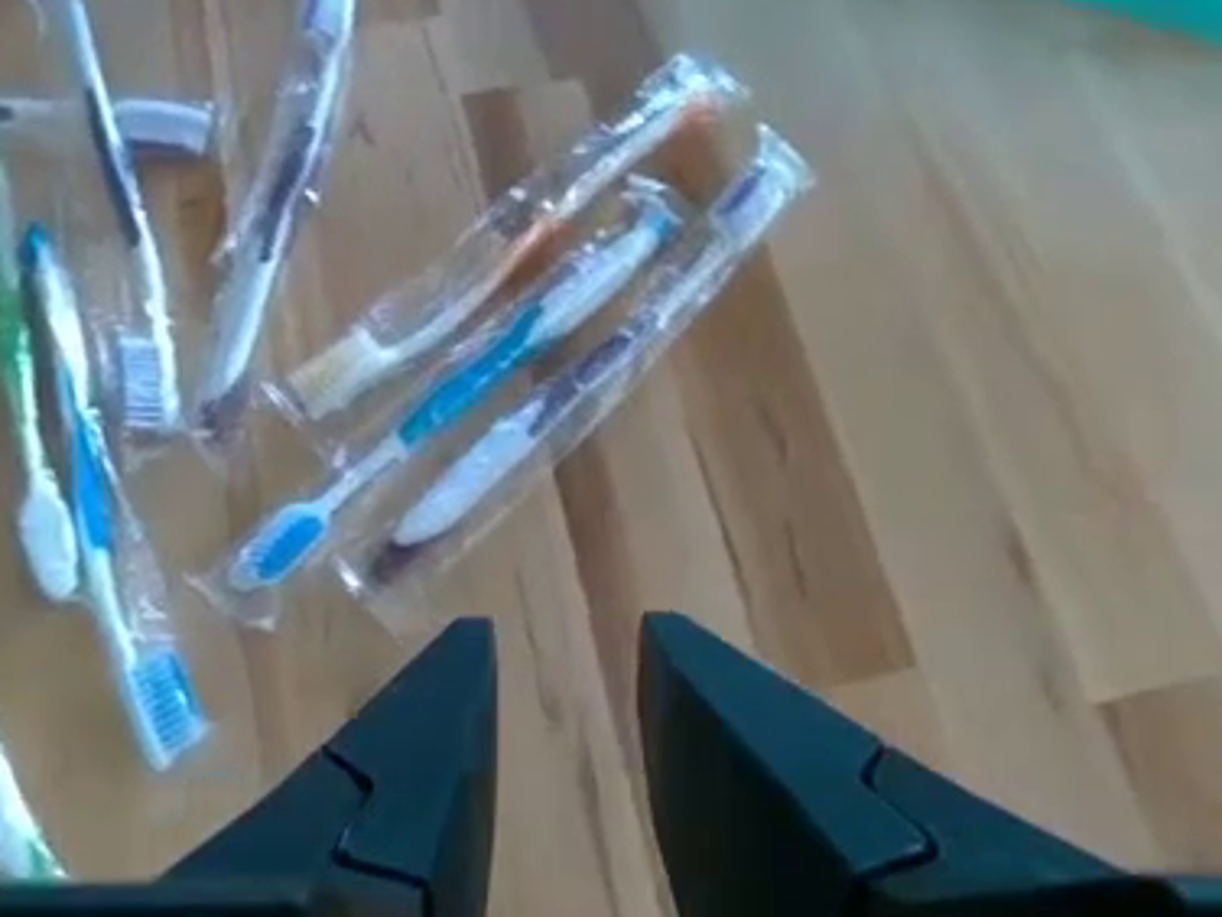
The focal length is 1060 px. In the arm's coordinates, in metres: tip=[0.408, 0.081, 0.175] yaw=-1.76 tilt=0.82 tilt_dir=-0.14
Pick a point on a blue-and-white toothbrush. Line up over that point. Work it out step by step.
Blue-and-white toothbrush: at (147, 664)
Going straight down, the gripper lands at: (565, 855)
Error right in the image: about -0.111 m
Error up in the image: about 0.046 m
Image right, in the arm's axes = (cos(yaw), sin(yaw)) = (cos(-1.76), sin(-1.76)) = (-0.188, -0.982)
Image up, in the arm's axes = (-sin(yaw), cos(yaw)) = (0.982, -0.188)
Move = error right * image right + error up * image up = -0.111 * (-0.188, -0.982) + 0.046 * (0.982, -0.188) = (0.066, 0.100) m
New position = tip + move = (0.408, 0.081) + (0.066, 0.100) = (0.474, 0.181) m
Distance to move = sqrt(0.066^2 + 0.100^2) = 0.120 m
Lined up to begin with (within 0.02 m)? 0.120 >= 0.02, so no
